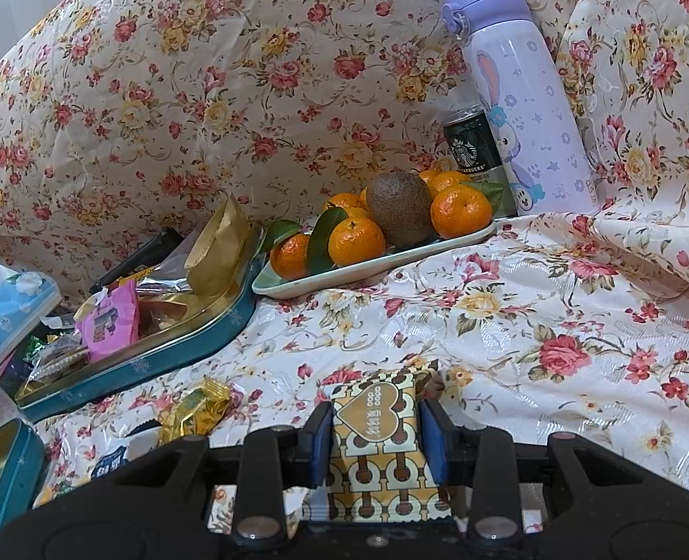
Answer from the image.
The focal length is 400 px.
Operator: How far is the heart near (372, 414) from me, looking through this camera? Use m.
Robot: Somewhere near 0.126 m.
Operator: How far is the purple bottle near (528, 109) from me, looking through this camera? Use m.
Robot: Somewhere near 0.234 m.
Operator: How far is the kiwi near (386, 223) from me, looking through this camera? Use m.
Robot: Somewhere near 0.289 m.
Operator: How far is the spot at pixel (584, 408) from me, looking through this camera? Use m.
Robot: Somewhere near 0.126 m.
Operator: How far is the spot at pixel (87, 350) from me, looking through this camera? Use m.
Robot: Somewhere near 0.293 m.
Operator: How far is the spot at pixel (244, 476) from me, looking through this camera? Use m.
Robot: Somewhere near 0.068 m.
